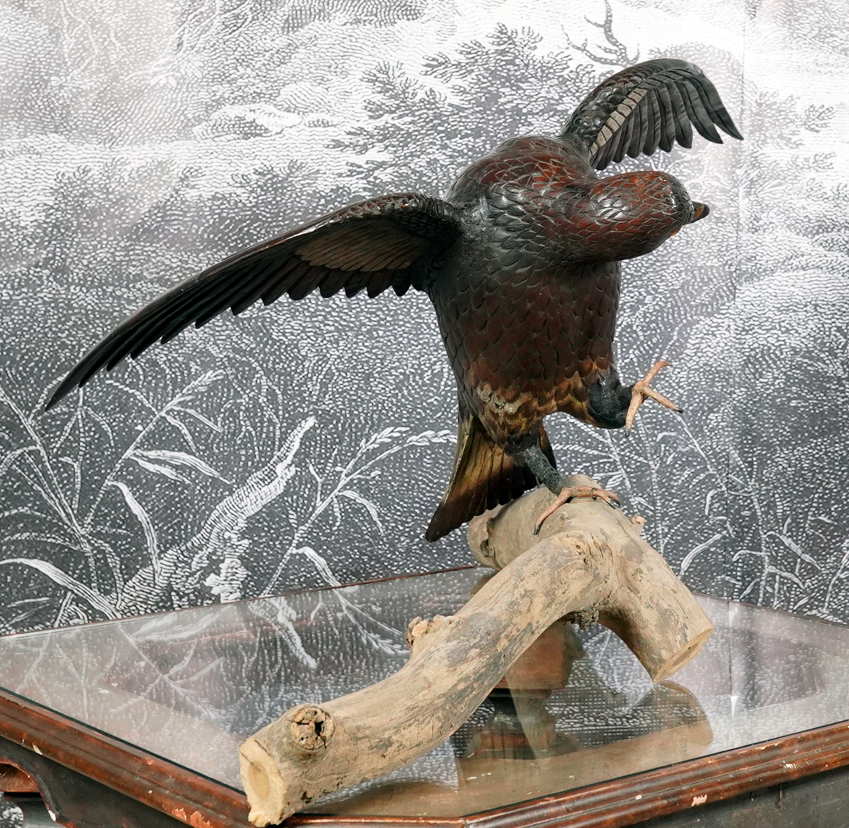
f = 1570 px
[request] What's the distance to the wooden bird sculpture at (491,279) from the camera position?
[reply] 1.4 meters
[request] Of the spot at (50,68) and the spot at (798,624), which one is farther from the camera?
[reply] the spot at (50,68)
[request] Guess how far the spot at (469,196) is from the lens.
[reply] 1.4 meters
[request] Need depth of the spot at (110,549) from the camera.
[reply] 1.9 meters
